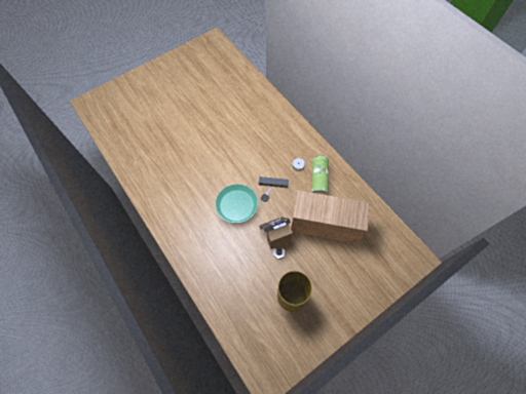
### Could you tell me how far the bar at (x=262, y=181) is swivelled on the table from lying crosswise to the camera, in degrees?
Around 7°.

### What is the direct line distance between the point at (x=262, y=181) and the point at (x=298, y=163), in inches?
Around 5.5 inches.

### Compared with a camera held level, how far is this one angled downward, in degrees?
Around 65°.

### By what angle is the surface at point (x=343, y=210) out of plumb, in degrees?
Around 90°.

